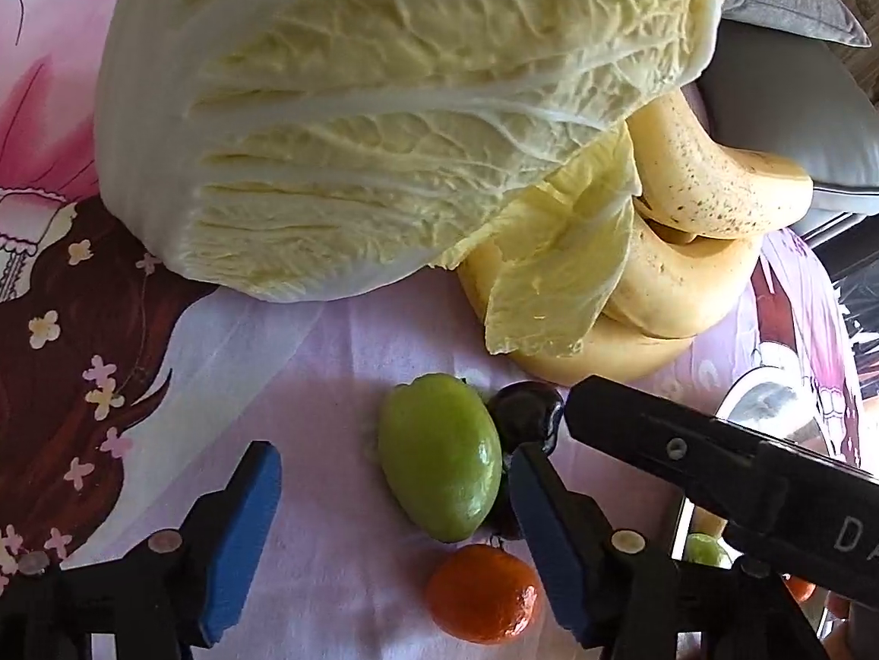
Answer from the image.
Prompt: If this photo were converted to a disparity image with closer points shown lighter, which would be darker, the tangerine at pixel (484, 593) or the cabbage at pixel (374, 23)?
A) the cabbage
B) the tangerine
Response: B) the tangerine

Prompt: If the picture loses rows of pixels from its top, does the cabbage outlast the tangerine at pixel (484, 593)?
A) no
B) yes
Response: A) no

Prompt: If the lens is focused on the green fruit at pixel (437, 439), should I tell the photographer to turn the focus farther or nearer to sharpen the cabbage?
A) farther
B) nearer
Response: B) nearer

